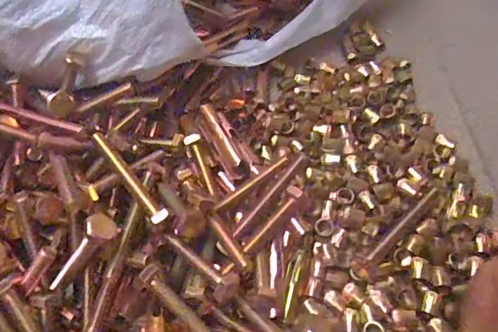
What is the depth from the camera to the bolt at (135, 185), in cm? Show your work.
Edge pixels: (92, 137), (164, 221)
Physical size across the line of sight ≈ 5.8 cm
Apparent size = √((164 - 92)² + (221 - 137)²) = 111 px
Focal length ≈ 450 px
Distance = focal length · physical size / apparent size = 450 · 5.8 / 111 = 23.5 cm
